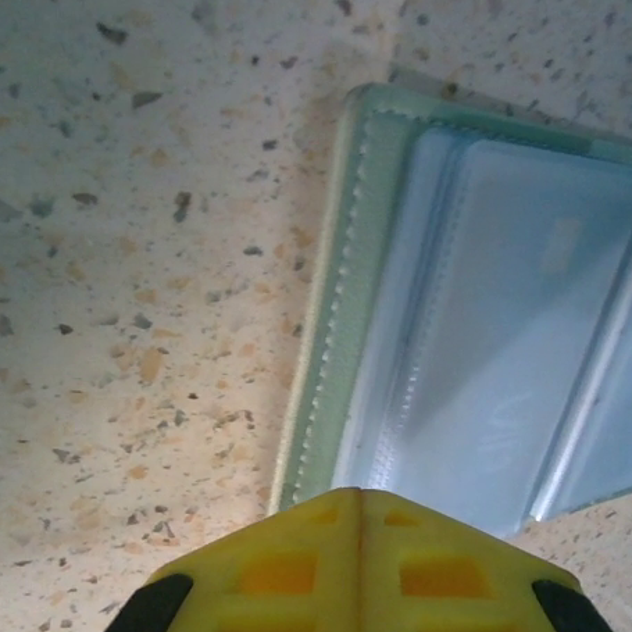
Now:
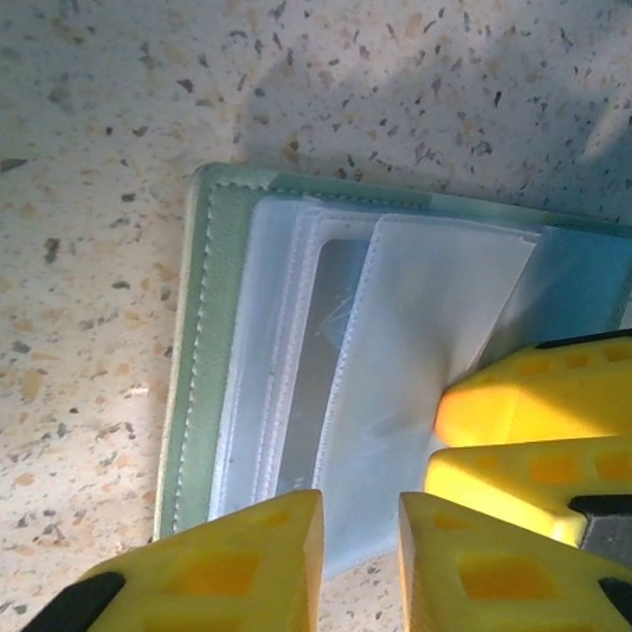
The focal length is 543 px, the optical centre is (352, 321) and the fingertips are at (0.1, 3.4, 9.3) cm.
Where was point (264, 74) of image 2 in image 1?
out of view
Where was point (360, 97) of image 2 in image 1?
[528, 31]
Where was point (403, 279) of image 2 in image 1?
[555, 238]
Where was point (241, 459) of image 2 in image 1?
[369, 444]
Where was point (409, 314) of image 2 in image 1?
[554, 282]
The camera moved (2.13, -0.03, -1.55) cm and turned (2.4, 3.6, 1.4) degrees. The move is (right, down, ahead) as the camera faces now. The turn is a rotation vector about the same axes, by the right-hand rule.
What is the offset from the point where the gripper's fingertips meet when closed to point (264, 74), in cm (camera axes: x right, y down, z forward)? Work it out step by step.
In image 1: out of view, so can't triangulate
Depth by eye ≈ 9.8 cm
Right of the camera = (x - centre x) * depth / focal length = (264 - 352) * 9.8 / 543 = -1.6 cm
Down from the camera = (y - centre y) * depth / focal length = (74 - 321) * 9.8 / 543 = -4.5 cm
Offset = (right, down, depth) - fingertips = (-1.6, -4.5, 9.8) - (0.1, 3.4, 9.3) = (-1.7, -7.9, 0.5) cm
Between the fingers? no
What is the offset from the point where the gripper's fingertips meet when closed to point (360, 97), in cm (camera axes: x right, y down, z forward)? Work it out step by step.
In image 1: (528, 31)
Lens distortion: small
Without the rotation = (528, 31) rotated by (-2.4, -3.6, -1.4) degrees = (481, 61)
Shift in x = 481 - 360 = 121 px
Pixels from centre = 481 - 352 = 129 px
Depth = (focal length * move right - pixels from centre * move ahead) / shift = (543 * 2.13 - 129 * (-1.55)) / 121 = (1156.59 - (-199.95)) / 121 = 1356.54 / 121 = 11.2 cm
Right of the camera = (x - centre x) * depth / focal length = (360 - 352) * 11.2 / 543 = 0.2 cm
Down from the camera = (y - centre y) * depth / focal length = (97 - 321) * 11.2 / 543 = -4.6 cm
Offset = (right, down, depth) - fingertips = (0.2, -4.6, 11.2) - (0.1, 3.4, 9.3) = (0.1, -8.0, 1.9) cm
Between the fingers? no
